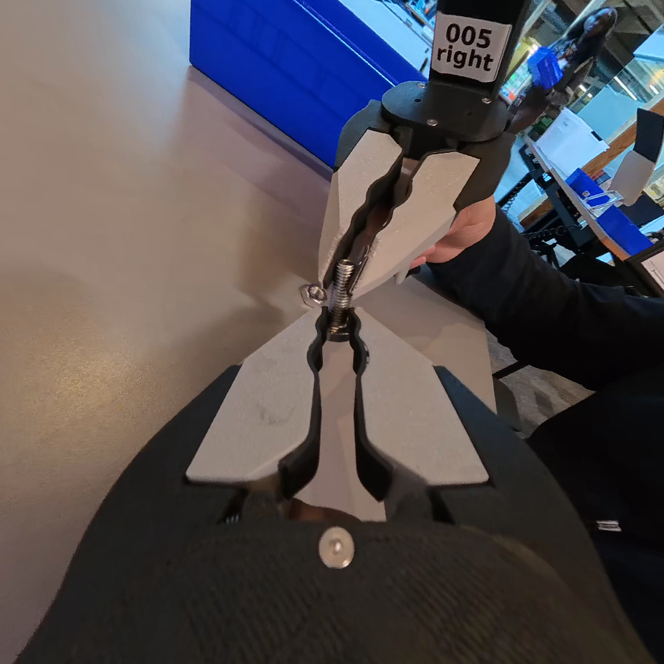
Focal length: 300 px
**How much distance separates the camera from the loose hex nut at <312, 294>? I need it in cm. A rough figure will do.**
Maybe 23 cm.

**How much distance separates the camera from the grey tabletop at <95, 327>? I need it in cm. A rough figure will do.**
Maybe 15 cm.

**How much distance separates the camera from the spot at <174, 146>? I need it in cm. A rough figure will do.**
Maybe 25 cm.

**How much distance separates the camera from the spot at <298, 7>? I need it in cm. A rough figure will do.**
Maybe 27 cm.

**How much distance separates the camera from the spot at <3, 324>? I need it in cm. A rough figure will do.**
Maybe 13 cm.

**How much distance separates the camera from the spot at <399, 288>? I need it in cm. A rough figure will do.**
Maybe 30 cm.

